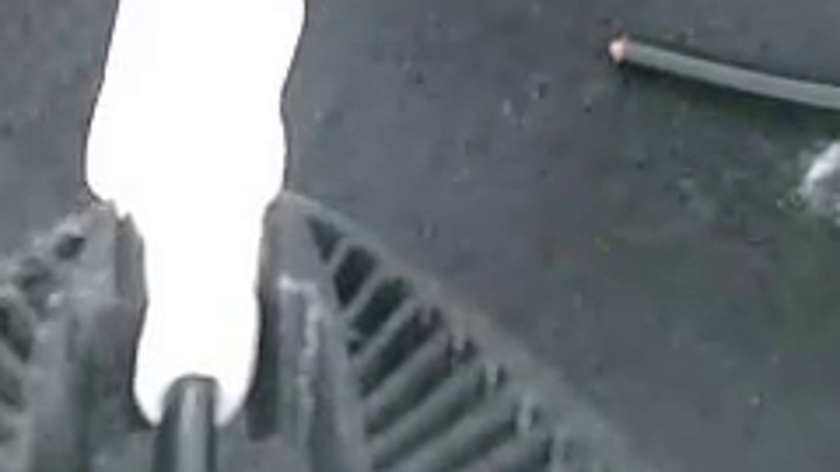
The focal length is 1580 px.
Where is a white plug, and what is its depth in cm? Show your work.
Location: (190, 106)
Endpoints: (86, 168), (273, 196)
Span in pixels = sqrt((273 - 86)^2 + (196 - 168)^2) = 189 px
Physical span ≈ 1.7 cm
Depth = focal length * physical span / span in pixels = 1580 * 1.7 / 189 = 14.2 cm
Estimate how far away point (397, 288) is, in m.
0.120
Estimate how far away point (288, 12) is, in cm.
14.5
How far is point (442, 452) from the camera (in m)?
0.101
